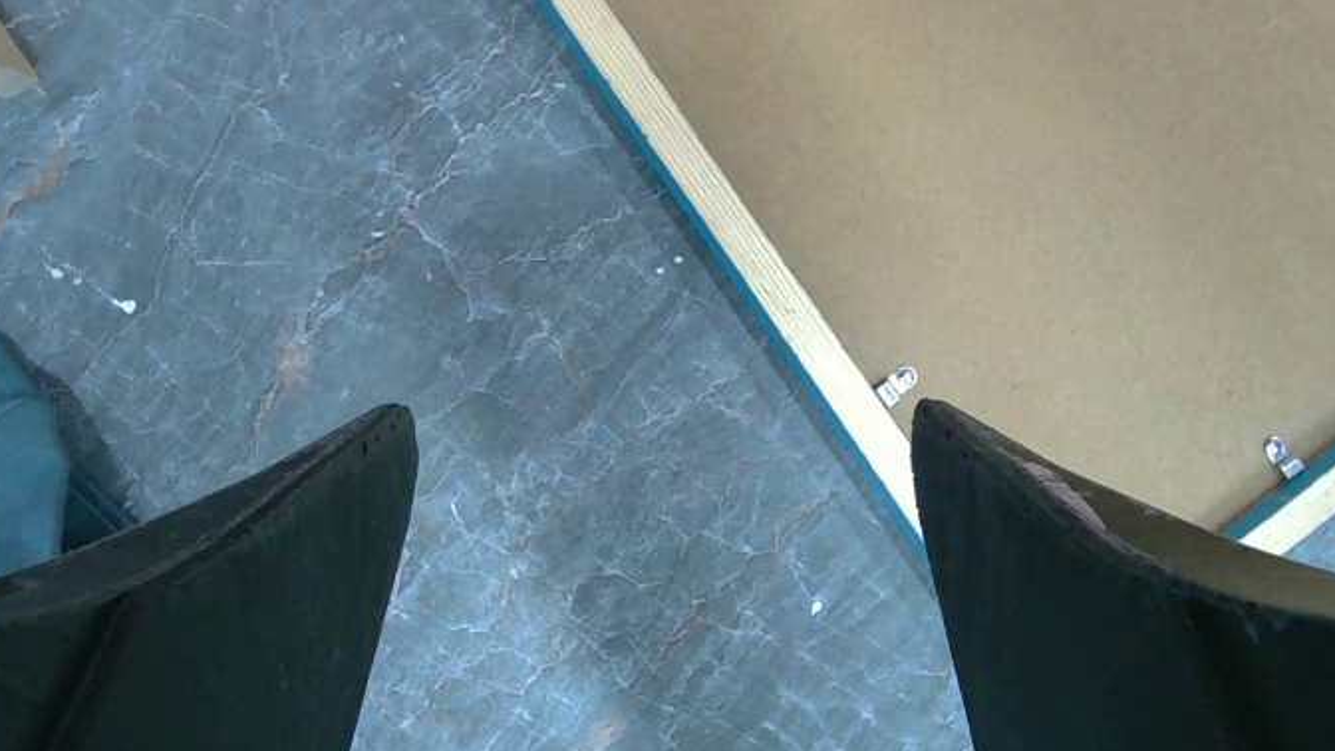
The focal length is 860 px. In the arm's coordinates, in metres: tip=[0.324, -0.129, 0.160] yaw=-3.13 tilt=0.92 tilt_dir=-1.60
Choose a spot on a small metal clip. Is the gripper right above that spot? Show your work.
Small metal clip: pixel (1280, 453)
Going straight down, the gripper lands at: (638, 387)
Gap right in the image ≈ 0.233 m
Gap up in the image ≈ -0.026 m
Image right, in the arm's axes = (cos(yaw), sin(yaw)) = (cos(-3.13), sin(-3.13)) = (-1.000, -0.012)
Image up, in the arm's axes = (-sin(yaw), cos(yaw)) = (0.012, -1.000)
Move = gap right · image right + gap up · image up = 0.233 · (-1.000, -0.012) + (-0.026) · (0.012, -1.000) = (-0.233, 0.023) m
New position = tip + move = (0.324, -0.129) + (-0.233, 0.023) = (0.091, -0.106) m
Length of the move = √((-0.233)² + 0.023²) = 0.234 m
Lined up (within 0.02 m)? 0.234 ≥ 0.02, so no
